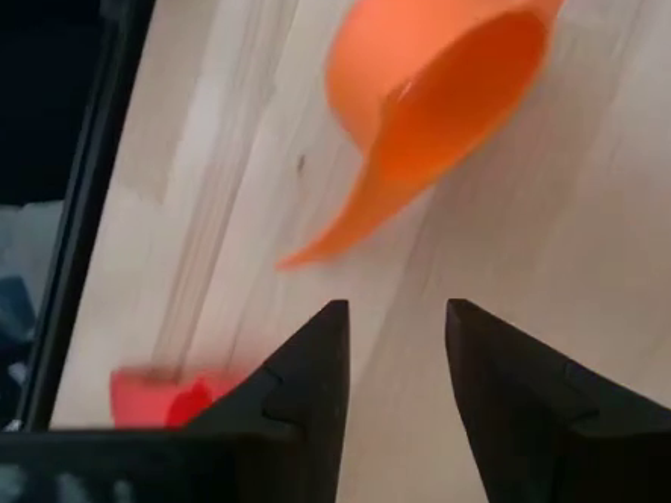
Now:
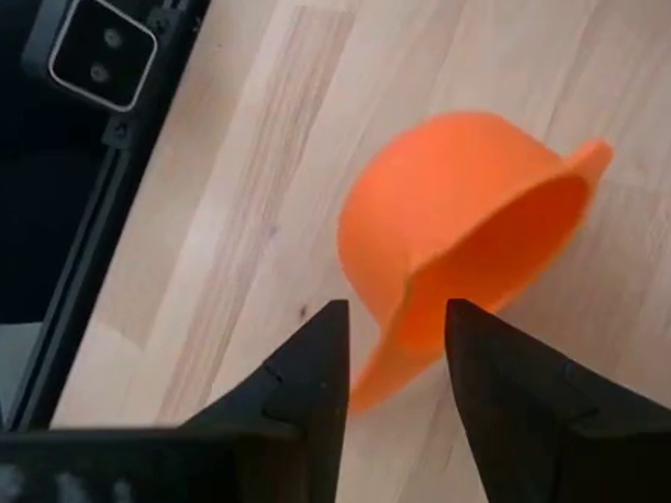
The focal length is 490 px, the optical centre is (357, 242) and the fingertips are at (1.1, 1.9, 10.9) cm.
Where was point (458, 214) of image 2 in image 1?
[422, 51]
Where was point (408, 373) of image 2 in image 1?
[387, 210]
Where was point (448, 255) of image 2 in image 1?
[416, 90]
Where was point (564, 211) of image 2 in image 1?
[521, 51]
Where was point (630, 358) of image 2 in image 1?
[579, 189]
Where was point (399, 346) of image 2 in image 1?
[378, 180]
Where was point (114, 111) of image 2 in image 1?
out of view
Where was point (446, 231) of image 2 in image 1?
[412, 67]
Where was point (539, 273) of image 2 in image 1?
[504, 117]
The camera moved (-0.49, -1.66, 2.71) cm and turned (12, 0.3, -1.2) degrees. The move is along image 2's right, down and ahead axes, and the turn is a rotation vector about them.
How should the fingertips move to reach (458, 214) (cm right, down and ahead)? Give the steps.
Same point in image 1: (422, 51)
Lens distortion: small
Corrected for the turn = (422, 51) rotated by (-12, -0.3, 1.2) degrees = (419, 163)
Shift in y = 163 - 214 = -51 px
Pixels from centre = 163 - 242 = -79 px
Depth = (focal length * move down - pixels from centre * move ahead) / shift = (490 * (-1.66) - (-79) * 2.71) / (-51) = (-813.4 - (-214.09)) / (-51) = -599.31 / (-51) = 11.8 cm
Right of the camera = (x - centre x) * depth / focal length = (458 - 357) * 11.8 / 490 = 2.4 cm
Down from the camera = (y - centre y) * depth / focal length = (214 - 242) * 11.8 / 490 = -0.7 cm
From the fingertips = (right, down, depth) - fingertips = (2.4, -0.7, 11.8) - (1.1, 1.9, 10.9) = (1.3, -2.6, 0.9) cm
If I closed now, would that point be between the fingertips? no
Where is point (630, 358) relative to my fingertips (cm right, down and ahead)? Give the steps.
Same point in image 1: (579, 189)
Lens distortion: small
Corrected for the turn = (579, 189) rotated by (-12, -0.3, 1.2) degrees = (576, 297)
Shift in y = 297 - 358 = -61 px
Pixels from centre = 297 - 242 = 55 px
Depth = (focal length * move down - pixels from centre * move ahead) / shift = (490 * (-1.66) - 55 * 2.71) / (-61) = (-813.4 - 149.05) / (-61) = -962.45 / (-61) = 15.8 cm
Right of the camera = (x - centre x) * depth / focal length = (630 - 357) * 15.8 / 490 = 8.8 cm
Down from the camera = (y - centre y) * depth / focal length = (358 - 242) * 15.8 / 490 = 3.7 cm
From the fingertips = (right, down, depth) - fingertips = (8.8, 3.7, 15.8) - (1.1, 1.9, 10.9) = (7.7, 1.8, 4.9) cm
If I closed now, would that point be between the fingertips? no
